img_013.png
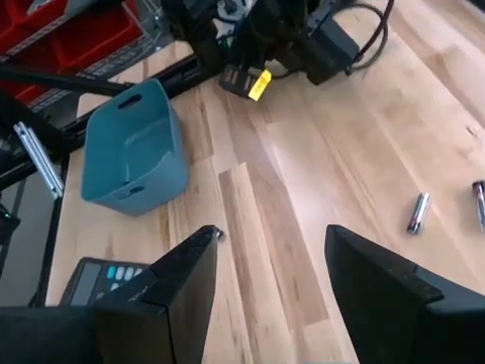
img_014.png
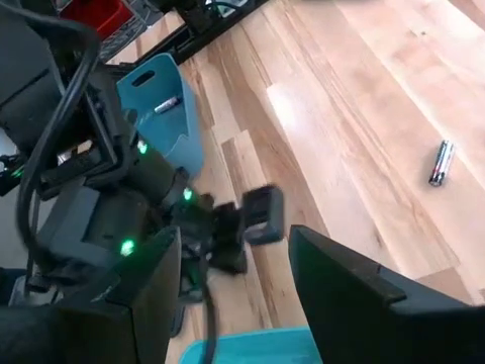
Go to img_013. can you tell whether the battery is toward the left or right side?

right

